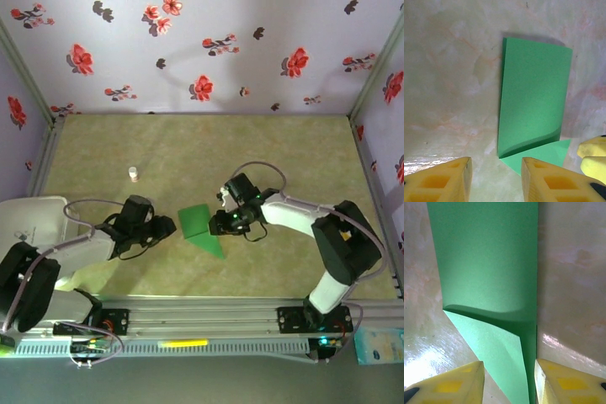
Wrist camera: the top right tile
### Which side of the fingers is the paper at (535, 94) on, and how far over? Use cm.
Right by 3.8 centimetres.

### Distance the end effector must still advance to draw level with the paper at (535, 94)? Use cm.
8.4 centimetres.

